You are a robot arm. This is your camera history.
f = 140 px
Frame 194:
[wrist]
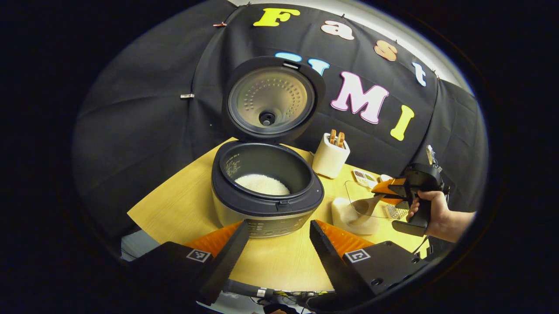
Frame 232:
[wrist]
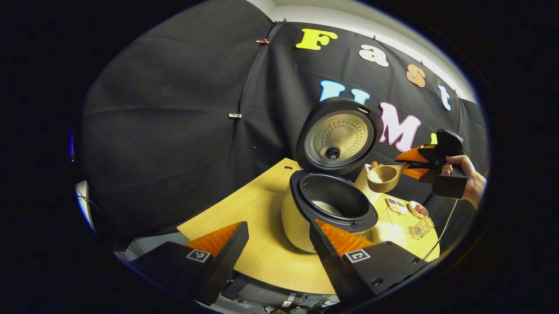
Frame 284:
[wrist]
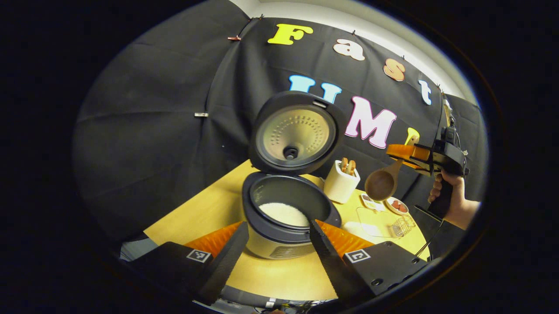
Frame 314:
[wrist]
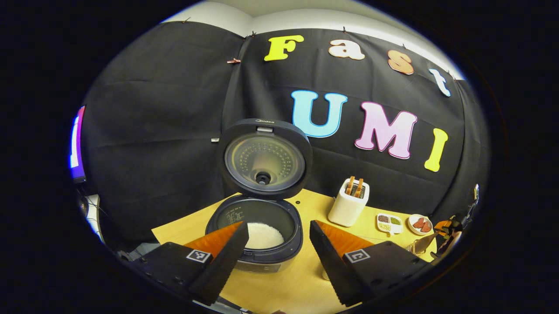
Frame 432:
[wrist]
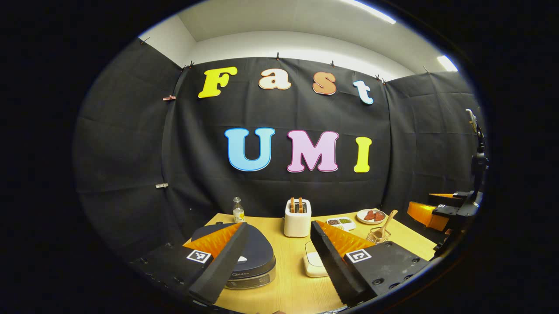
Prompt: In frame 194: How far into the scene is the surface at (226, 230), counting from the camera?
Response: 4 inches

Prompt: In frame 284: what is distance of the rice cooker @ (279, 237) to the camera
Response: 8 inches

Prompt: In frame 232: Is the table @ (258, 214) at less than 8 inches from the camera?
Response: No

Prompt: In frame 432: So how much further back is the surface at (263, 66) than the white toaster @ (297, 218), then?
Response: 10 inches

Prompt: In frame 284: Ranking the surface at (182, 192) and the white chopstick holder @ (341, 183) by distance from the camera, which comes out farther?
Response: The surface at (182, 192)

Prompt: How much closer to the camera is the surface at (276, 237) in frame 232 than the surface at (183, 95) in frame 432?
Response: 20 inches

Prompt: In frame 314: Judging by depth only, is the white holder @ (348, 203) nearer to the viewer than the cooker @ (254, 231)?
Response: No

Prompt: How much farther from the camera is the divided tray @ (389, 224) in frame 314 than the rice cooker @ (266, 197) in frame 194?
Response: 9 inches

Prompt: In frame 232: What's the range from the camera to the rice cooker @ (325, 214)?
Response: 10 inches

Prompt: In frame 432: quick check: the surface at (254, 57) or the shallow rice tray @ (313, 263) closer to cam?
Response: The shallow rice tray @ (313, 263)

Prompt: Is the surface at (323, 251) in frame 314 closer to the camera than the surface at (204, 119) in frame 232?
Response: Yes

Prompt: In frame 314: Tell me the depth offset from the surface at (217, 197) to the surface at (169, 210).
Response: -14 inches

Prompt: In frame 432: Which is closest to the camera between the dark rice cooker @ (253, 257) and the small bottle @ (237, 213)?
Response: The dark rice cooker

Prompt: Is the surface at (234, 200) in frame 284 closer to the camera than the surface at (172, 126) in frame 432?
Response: Yes

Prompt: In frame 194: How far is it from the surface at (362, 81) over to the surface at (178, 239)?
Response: 45 inches

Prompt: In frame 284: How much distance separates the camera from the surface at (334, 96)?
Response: 29 inches

